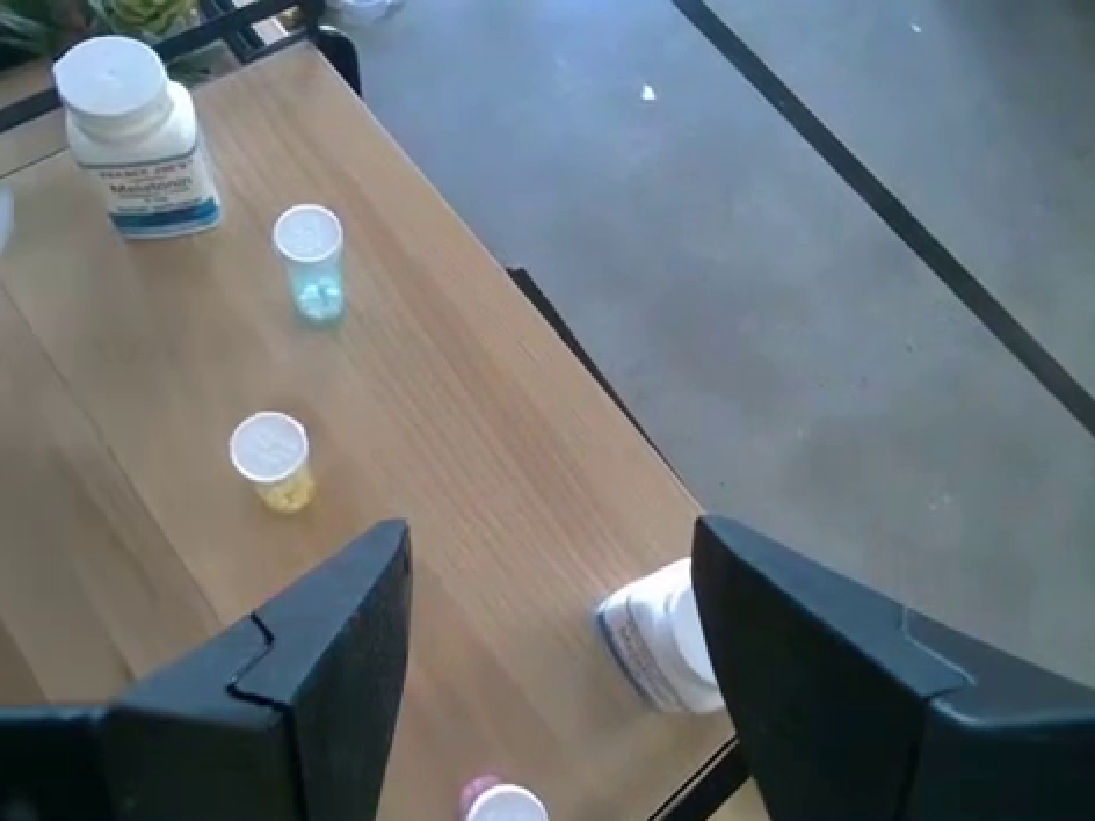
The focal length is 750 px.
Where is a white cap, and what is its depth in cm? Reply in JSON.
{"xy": [270, 439], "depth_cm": 26.8}
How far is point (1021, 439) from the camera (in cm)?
155.1
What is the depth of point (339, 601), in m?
0.077
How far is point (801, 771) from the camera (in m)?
0.077
